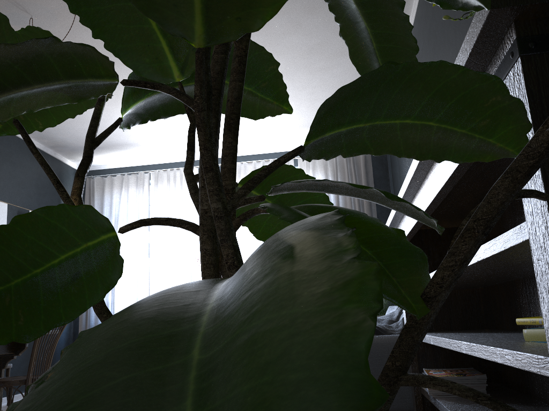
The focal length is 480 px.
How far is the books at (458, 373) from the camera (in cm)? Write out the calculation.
Endpoints: (424, 373), (485, 374)
Actual span ~ 26.2 cm
Apparent span = sqrt((485 - 424)**2 + (374 - 373)**2) = 61 px
Depth = focal length * actual span / apparent span = 480 * 26.2 / 61 = 206.2 cm
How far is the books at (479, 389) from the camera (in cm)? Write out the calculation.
Endpoints: (425, 391), (486, 389)
Actual span ~ 26.0 cm
Apparent span = sqrt((486 - 425)**2 + (391 - 389)**2) = 61 px
Depth = focal length * actual span / apparent span = 480 * 26.0 / 61 = 204.6 cm
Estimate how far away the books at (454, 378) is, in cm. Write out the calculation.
Endpoints: (425, 375), (486, 375)
Actual span ~ 26.3 cm
Apparent span = 486 - 425 = 61 px
Depth = focal length * actual span / apparent span = 480 * 26.3 / 61 = 207.0 cm
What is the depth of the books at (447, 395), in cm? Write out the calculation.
Endpoints: (426, 392), (486, 393)
Actual span ~ 25.3 cm
Apparent span = sqrt((486 - 426)**2 + (393 - 392)**2) = 60 px
Depth = focal length * actual span / apparent span = 480 * 25.3 / 60 = 202.4 cm
